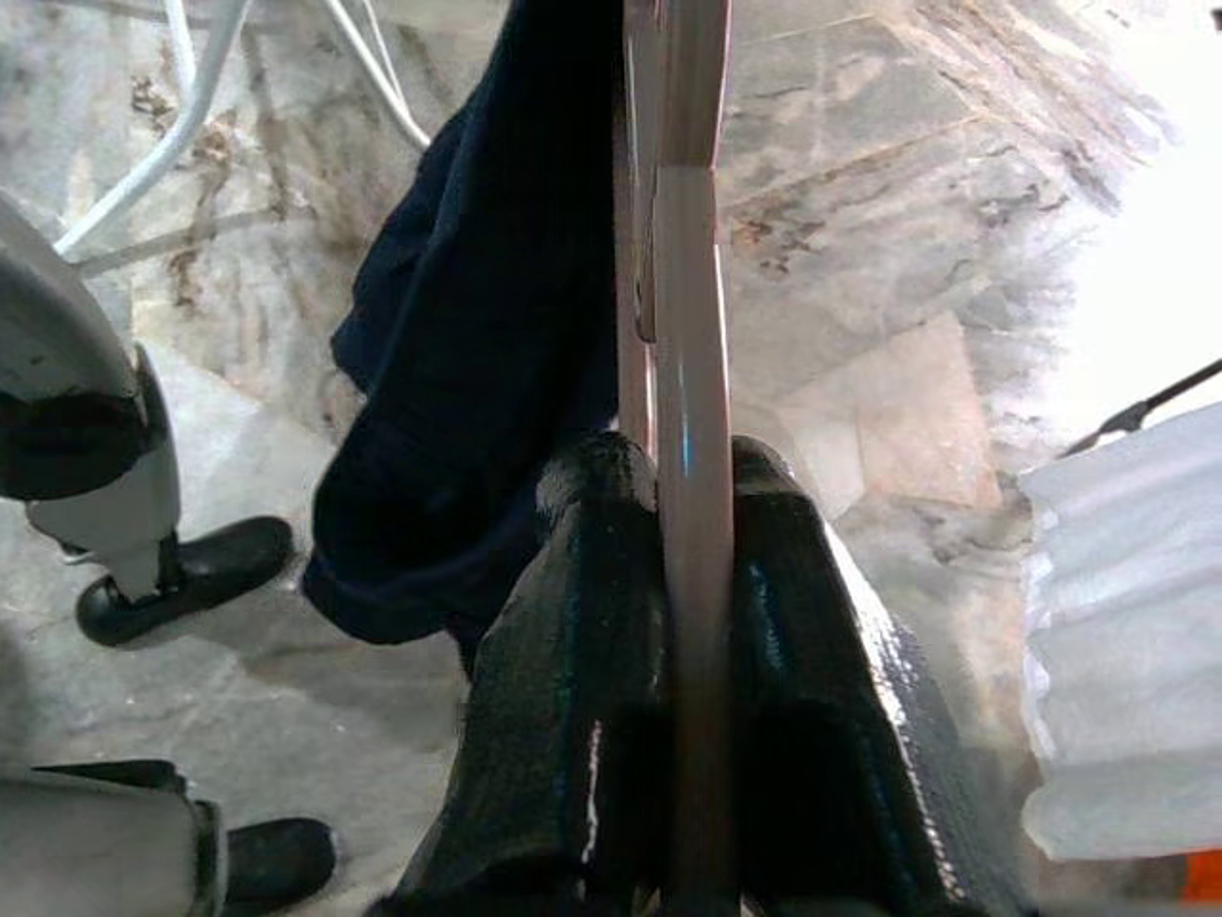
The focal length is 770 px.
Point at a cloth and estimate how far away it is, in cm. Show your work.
Location: (1121, 568)
Opposite edges: (1121, 440), (1121, 856)
Size in pixels = 856 - 440 = 416 px
True size ≈ 41.5 cm
Distance = focal length · true size / size in pixels = 770 · 41.5 / 416 = 76.8 cm
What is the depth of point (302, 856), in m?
0.63
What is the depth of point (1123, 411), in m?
1.11
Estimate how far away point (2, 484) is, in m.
0.41
